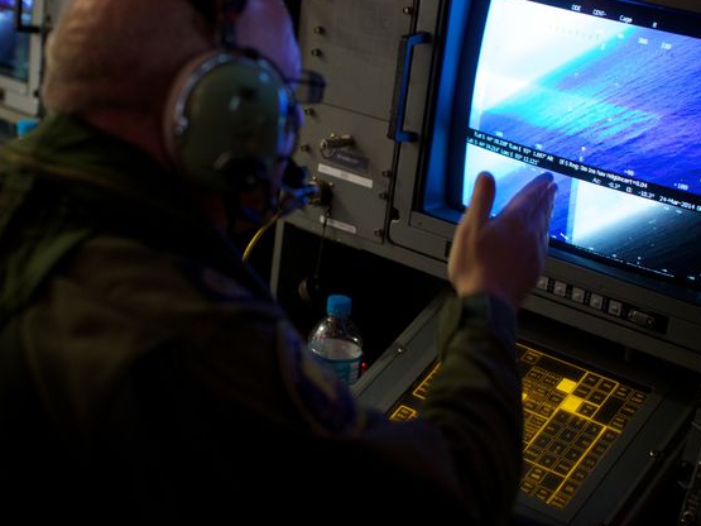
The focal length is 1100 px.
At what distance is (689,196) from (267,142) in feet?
3.36

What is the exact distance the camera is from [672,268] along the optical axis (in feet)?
7.33

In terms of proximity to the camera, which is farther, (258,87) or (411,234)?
(411,234)

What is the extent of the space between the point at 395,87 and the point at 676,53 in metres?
0.63

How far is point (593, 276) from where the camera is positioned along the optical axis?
2287 mm

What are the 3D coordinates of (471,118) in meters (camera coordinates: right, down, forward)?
(0.27, -0.33, 2.45)

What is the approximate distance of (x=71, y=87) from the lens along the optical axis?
1.47 metres

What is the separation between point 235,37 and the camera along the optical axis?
149 cm

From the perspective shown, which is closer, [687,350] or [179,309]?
[179,309]

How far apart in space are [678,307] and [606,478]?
0.38 meters

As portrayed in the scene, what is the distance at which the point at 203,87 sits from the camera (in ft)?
4.61

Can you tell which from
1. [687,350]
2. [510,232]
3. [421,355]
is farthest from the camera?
[421,355]

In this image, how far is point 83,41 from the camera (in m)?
1.45

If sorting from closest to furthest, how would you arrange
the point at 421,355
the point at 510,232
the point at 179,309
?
the point at 179,309 → the point at 510,232 → the point at 421,355

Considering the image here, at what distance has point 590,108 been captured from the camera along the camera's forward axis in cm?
226

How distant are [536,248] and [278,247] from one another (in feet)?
4.00

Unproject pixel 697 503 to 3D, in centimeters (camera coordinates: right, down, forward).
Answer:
(70, 48, 219)

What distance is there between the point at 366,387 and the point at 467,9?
889 mm

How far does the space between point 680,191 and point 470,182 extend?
0.52m

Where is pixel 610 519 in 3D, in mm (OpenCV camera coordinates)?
(512, 503, 2148)

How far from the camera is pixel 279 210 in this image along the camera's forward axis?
187 centimetres

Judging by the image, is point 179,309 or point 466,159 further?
point 466,159

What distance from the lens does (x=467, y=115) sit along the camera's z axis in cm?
246
